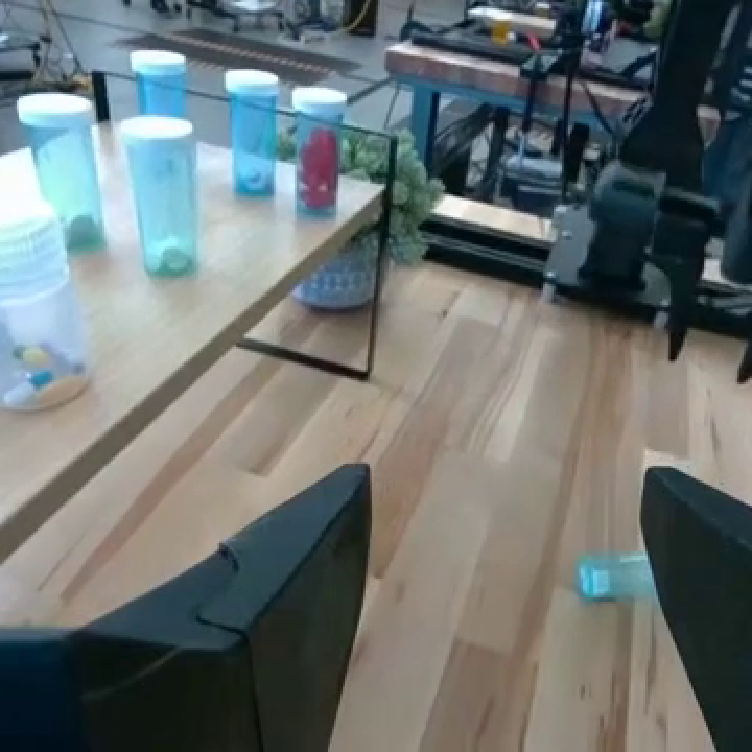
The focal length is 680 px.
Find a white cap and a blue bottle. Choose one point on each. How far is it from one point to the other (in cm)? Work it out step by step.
White cap: at (51, 111), depth: about 26.9 cm
Blue bottle: at (251, 84), depth: about 34.8 cm
Difference across the image: about 7.3 cm
Depth difference = 34.8 - 26.9 = 7.9 cm
Straight-line distance = sqrt(difference across the image^2 + depth difference^2) = sqrt(7.3^2 + 7.9^2) = 10.8 cm
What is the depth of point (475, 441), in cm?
46.1
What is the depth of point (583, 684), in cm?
32.5
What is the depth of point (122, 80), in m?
0.428
